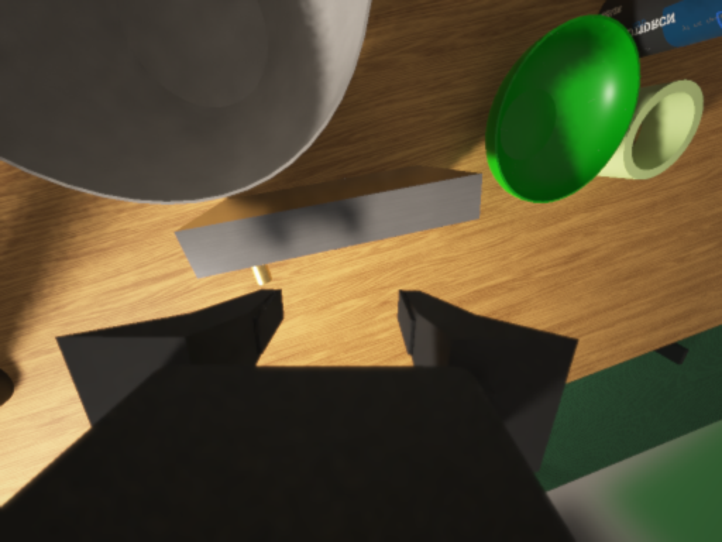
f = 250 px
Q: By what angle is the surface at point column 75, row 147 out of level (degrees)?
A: 69 degrees
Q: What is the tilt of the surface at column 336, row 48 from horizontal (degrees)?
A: 68 degrees
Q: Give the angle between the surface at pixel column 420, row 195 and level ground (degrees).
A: 0 degrees
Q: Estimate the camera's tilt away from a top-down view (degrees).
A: 28 degrees
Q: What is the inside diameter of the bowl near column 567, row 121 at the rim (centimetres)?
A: 15.3 cm
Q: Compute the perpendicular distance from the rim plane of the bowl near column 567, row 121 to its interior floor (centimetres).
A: 4.9 cm
